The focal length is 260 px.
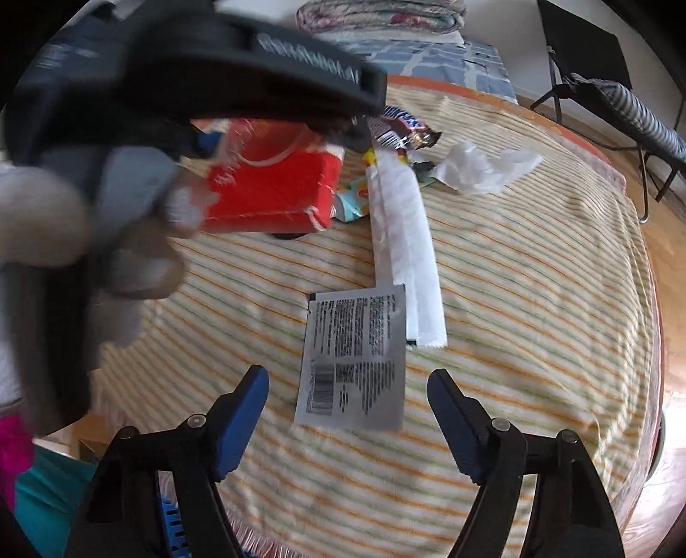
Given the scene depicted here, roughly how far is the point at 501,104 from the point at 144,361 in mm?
587

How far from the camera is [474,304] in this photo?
5.93 inches

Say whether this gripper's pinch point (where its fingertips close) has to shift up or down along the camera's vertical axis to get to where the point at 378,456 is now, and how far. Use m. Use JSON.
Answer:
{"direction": "down", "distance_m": 0.048}

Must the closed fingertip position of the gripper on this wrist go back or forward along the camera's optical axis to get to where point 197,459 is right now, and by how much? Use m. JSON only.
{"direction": "back", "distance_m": 0.072}

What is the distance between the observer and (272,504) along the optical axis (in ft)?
0.38

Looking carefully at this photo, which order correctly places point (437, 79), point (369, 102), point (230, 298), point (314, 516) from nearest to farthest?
point (369, 102)
point (314, 516)
point (230, 298)
point (437, 79)

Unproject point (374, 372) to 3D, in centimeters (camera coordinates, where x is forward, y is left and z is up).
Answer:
(13.2, -1.5, -3.8)

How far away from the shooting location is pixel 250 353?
156mm

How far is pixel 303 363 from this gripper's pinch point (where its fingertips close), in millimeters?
32

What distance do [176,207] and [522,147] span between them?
0.33m

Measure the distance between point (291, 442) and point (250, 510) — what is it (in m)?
0.06

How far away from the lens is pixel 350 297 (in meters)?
0.15

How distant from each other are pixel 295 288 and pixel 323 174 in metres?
0.08

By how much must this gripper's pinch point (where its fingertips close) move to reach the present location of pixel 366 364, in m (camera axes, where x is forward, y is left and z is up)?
(0.007, -0.010, 0.002)

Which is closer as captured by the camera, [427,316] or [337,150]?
[337,150]

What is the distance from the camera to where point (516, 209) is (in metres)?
0.18

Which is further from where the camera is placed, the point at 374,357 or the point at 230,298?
the point at 230,298

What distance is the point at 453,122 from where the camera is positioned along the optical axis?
0.24 m

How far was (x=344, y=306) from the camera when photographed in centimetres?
15.4

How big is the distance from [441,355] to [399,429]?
0.05 m

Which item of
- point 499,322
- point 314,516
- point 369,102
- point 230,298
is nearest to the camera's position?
point 369,102

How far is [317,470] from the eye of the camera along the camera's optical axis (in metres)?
0.12

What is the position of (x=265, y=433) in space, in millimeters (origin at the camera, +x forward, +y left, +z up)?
(135, 46, -79)

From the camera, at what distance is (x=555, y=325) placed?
0.14 meters

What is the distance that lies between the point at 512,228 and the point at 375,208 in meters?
0.11

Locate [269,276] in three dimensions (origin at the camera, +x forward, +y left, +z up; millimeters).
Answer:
(177, 52, 16)

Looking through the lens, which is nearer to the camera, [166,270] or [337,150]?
[166,270]
